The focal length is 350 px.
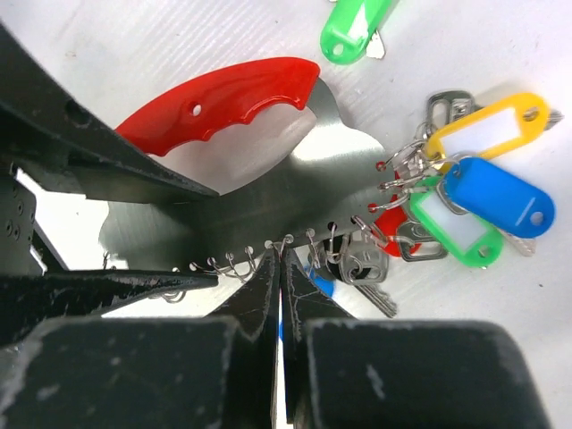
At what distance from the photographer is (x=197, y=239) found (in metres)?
0.17

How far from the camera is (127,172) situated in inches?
5.00

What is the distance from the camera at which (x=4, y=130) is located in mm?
95

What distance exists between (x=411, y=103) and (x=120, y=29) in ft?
0.54

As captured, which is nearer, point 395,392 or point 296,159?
point 395,392

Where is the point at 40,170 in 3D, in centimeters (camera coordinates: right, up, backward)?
(-8.8, 1.6, -12.3)

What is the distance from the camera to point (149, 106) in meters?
0.16

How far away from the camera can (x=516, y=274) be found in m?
0.15

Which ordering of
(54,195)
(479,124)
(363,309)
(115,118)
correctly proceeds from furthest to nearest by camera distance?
(54,195) > (115,118) > (363,309) > (479,124)

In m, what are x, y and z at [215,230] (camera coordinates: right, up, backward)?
(-0.033, -0.007, -0.163)

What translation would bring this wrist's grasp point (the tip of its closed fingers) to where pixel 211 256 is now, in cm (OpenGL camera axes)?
(-3.3, -0.3, -1.6)

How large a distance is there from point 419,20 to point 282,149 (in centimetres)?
8.5

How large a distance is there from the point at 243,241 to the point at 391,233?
2.70 inches

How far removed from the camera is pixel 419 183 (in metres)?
0.16

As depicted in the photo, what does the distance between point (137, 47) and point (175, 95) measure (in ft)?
0.21

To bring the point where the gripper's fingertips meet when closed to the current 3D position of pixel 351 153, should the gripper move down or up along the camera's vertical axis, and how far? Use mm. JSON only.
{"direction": "up", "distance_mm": 44}

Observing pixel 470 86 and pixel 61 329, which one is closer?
pixel 61 329

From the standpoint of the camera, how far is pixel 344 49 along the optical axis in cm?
16.1

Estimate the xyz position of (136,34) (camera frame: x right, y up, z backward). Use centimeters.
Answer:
(-8.4, 10.2, -19.4)

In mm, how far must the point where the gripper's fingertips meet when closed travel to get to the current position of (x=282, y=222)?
15

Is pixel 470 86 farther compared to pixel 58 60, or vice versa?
pixel 58 60

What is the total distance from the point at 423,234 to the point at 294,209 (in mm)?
62

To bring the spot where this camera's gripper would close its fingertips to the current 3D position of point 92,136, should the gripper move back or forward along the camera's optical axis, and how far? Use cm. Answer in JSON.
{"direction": "back", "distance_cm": 3.5}

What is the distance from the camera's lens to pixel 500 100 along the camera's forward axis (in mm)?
146

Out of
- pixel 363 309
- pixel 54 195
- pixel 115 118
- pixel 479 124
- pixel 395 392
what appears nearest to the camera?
pixel 395 392

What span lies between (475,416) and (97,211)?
234mm

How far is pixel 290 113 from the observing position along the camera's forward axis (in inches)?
6.89
